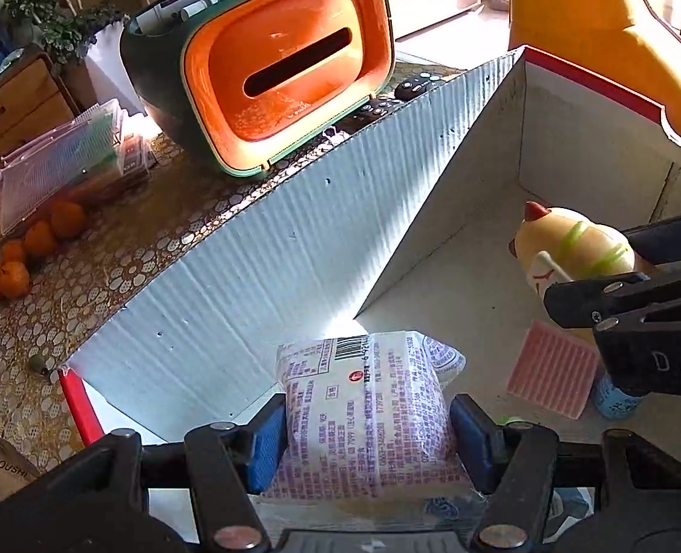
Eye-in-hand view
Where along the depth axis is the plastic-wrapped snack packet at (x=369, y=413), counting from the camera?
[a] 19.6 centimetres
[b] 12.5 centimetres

b

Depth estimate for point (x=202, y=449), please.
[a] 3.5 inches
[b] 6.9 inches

a

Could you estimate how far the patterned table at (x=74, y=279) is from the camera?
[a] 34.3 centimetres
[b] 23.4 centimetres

a

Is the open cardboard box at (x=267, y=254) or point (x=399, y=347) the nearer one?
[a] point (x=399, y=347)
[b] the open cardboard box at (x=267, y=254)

a

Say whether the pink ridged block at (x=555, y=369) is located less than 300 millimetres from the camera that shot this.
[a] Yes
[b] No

a

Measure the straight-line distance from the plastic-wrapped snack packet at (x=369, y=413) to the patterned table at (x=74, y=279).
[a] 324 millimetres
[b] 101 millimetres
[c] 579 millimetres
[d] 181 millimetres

a

